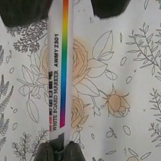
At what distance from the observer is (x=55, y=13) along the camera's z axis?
4.67 inches

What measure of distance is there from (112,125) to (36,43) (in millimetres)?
93

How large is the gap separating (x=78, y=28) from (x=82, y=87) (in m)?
0.05

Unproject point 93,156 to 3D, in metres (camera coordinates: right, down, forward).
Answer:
(0.011, 0.061, 0.233)

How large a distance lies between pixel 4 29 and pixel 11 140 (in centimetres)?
9.5

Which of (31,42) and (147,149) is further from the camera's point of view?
(31,42)

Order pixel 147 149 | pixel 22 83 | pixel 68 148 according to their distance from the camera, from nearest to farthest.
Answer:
pixel 68 148 → pixel 147 149 → pixel 22 83

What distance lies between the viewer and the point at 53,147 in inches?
5.24

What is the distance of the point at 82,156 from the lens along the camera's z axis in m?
0.12

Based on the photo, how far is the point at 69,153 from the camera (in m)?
0.12

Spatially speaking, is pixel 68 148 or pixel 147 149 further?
pixel 147 149

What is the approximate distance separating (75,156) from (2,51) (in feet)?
0.52

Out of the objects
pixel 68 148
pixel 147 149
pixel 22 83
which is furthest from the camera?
pixel 22 83

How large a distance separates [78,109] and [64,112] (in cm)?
10.8

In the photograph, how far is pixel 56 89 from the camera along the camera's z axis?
0.420 feet

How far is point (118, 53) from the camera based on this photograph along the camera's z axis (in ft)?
0.79

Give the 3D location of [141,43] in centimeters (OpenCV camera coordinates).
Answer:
(4.8, -2.9, 23.8)

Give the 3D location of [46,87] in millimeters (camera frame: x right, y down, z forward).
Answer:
(-29, 6, 245)

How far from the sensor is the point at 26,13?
0.264 feet

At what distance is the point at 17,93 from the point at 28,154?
0.05 meters

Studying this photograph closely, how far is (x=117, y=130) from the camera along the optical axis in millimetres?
233

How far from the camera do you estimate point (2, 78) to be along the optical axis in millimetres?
252
